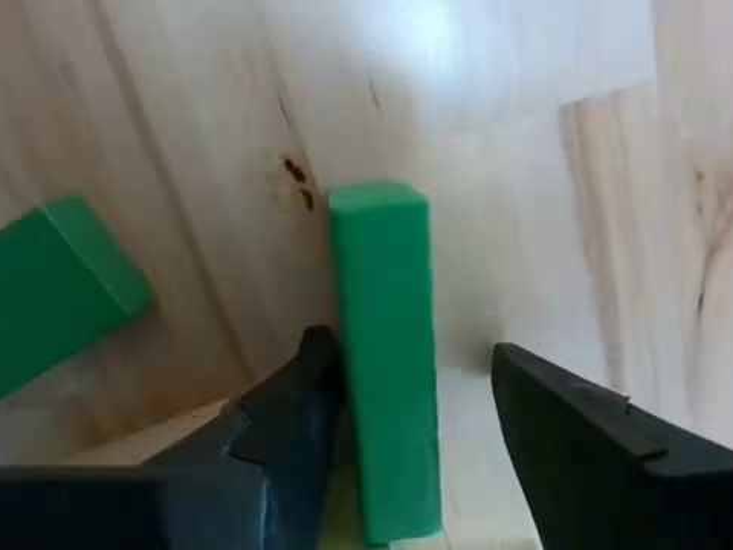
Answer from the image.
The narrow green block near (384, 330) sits 3.2 inches from the camera.
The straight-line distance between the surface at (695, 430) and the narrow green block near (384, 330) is 3.8 inches.
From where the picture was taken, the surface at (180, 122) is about 3.5 inches away.
